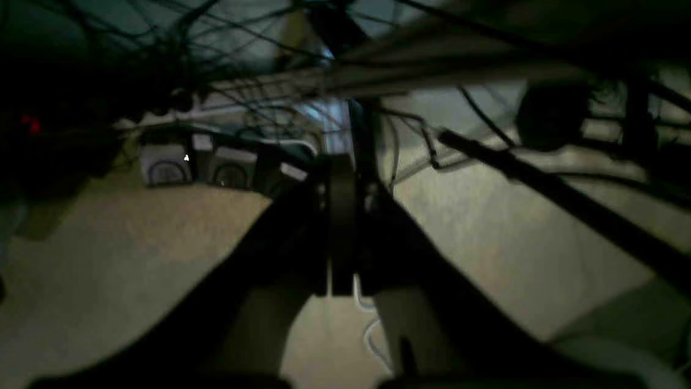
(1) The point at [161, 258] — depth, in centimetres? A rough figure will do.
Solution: About 67 centimetres from the camera.
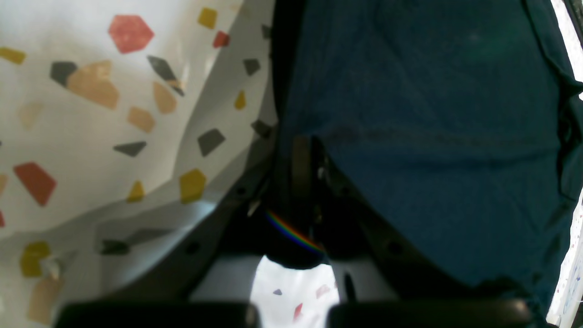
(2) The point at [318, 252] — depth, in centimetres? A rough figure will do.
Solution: About 10 centimetres from the camera.
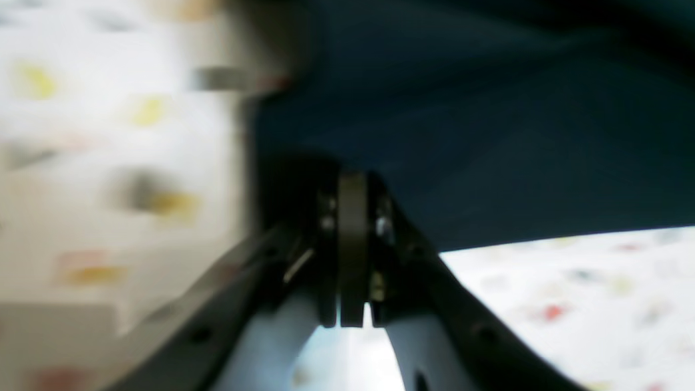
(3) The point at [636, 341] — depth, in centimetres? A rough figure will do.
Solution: About 14 centimetres from the camera.
